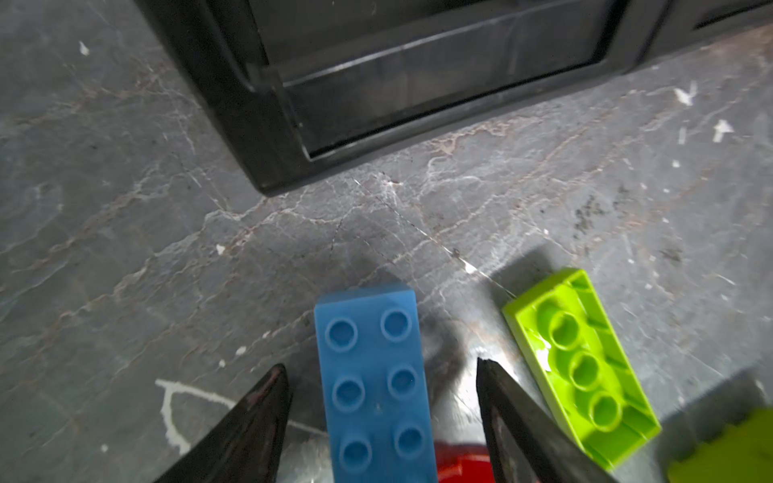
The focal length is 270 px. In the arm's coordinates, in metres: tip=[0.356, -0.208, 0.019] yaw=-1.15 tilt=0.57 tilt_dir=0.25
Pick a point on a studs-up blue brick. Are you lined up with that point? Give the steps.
Studs-up blue brick: at (366, 320)
Where the gripper would land: (384, 385)
Gap right in the image ≈ -0.007 m
Gap up in the image ≈ 0.023 m
Image right, in the arm's axes = (cos(yaw), sin(yaw)) = (cos(-1.15), sin(-1.15)) = (0.408, -0.913)
Image up, in the arm's axes = (-sin(yaw), cos(yaw)) = (0.913, 0.408)
Move = gap right × image right + gap up × image up = -0.007 × (0.408, -0.913) + 0.023 × (0.913, 0.408) = (0.018, 0.016) m
Goal = tip + move = (0.356, -0.208) + (0.018, 0.016) = (0.374, -0.192) m
Length of the move = √(0.018² + 0.016²) = 0.024 m
Lined up (within 0.02 m)? 0.024 ≥ 0.02, so no
